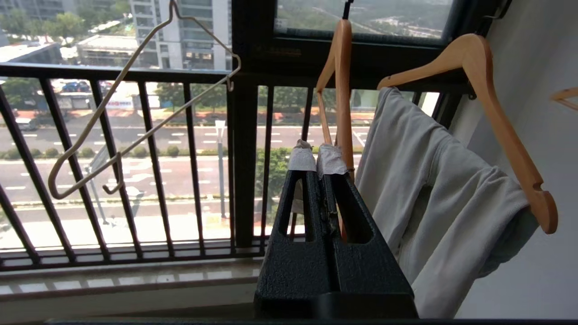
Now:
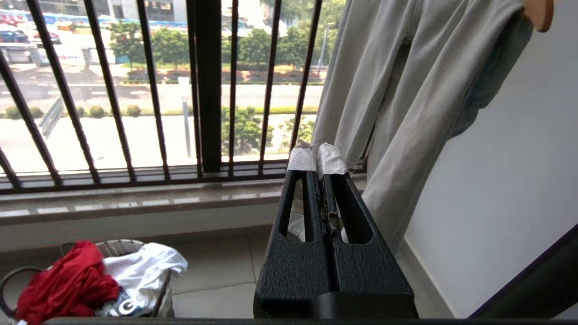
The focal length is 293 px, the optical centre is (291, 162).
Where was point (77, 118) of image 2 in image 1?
[127, 202]
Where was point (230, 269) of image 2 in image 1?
out of view
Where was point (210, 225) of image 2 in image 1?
[241, 298]
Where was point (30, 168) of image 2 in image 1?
[82, 240]
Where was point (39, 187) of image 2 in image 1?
[89, 261]
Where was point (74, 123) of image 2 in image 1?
[124, 206]
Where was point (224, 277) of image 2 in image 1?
out of view
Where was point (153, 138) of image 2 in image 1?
[192, 217]
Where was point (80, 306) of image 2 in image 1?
out of view
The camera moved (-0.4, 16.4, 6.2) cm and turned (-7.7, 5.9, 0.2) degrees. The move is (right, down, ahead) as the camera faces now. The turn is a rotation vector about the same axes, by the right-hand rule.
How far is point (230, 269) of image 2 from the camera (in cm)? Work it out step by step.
Match in image 1: out of view, so can't triangulate
Depth by eye: about 124.0 cm
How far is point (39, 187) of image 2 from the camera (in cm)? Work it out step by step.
Match in image 1: (89, 261)
Lens distortion: too large to triangulate
Depth by eye: about 111.7 cm
